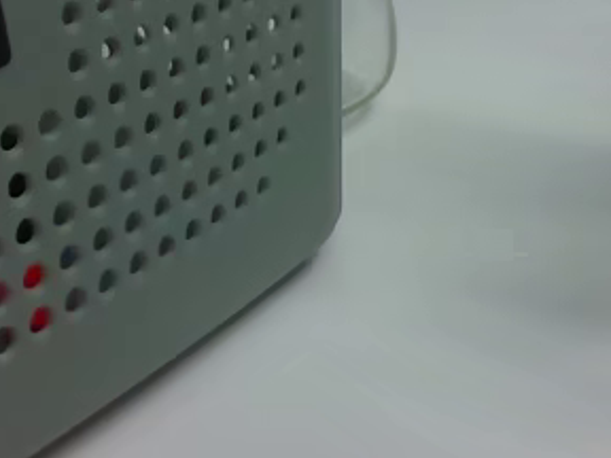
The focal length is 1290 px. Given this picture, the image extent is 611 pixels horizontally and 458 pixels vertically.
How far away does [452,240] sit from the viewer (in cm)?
39.1

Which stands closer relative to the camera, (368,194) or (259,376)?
(259,376)

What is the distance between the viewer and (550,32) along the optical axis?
1.911 feet

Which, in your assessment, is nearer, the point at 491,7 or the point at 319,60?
the point at 319,60

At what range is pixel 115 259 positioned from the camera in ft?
0.952

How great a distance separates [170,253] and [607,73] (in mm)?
276

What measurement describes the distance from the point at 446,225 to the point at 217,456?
135 mm

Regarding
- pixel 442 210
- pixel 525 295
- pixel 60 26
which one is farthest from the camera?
pixel 442 210

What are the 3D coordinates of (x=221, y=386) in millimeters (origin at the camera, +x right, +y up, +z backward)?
(-21, -39, -322)

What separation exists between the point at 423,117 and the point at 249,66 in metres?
0.181

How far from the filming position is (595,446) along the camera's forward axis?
0.292 metres

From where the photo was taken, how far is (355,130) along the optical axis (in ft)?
1.582

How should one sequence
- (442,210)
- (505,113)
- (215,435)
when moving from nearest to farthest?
(215,435), (442,210), (505,113)

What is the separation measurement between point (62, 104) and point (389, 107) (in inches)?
10.00

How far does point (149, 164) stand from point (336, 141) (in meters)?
0.084

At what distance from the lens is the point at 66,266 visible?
27.8 cm

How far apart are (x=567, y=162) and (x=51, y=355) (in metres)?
0.223

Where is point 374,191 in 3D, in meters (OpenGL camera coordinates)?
(0.023, 0.012, -0.428)

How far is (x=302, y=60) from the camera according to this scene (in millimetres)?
340

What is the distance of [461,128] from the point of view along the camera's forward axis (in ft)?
1.568

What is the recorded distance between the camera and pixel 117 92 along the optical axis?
0.921 ft

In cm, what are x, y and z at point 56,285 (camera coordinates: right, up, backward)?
(-5.3, -1.2, -27.6)
